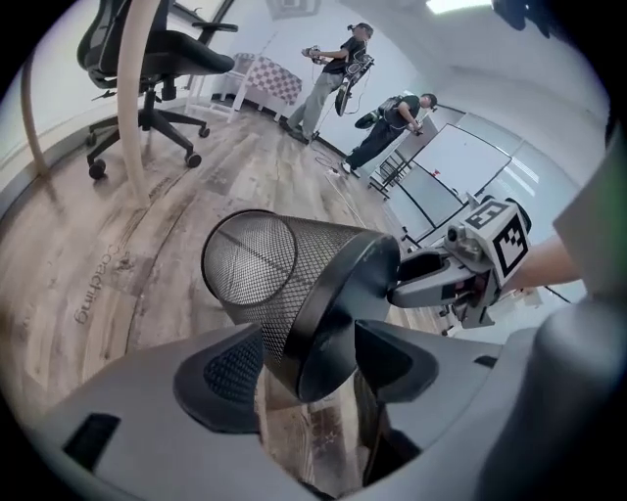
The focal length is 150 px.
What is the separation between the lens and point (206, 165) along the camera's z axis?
20.64 inches

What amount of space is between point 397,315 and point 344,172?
190.7 cm

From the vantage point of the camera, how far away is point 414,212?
1876 millimetres

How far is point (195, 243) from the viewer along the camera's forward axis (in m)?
0.341

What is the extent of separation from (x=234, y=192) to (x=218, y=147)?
43.6cm

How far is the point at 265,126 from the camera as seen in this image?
139.6 centimetres

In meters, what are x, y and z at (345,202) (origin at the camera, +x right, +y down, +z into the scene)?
(0.295, -0.407, 1.159)

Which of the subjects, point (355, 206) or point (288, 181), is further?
point (355, 206)

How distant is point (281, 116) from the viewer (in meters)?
2.117

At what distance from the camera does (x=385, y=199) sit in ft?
8.201

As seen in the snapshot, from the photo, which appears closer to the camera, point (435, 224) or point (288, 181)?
point (288, 181)

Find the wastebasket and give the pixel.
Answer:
(295, 275)

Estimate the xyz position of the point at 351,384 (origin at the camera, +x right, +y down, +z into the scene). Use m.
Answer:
(0.126, 0.401, 0.348)

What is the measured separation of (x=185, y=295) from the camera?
0.869ft

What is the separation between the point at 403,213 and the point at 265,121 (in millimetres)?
2464

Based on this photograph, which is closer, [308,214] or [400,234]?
[308,214]

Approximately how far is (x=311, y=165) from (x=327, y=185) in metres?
0.302

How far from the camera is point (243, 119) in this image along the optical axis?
1.208 metres
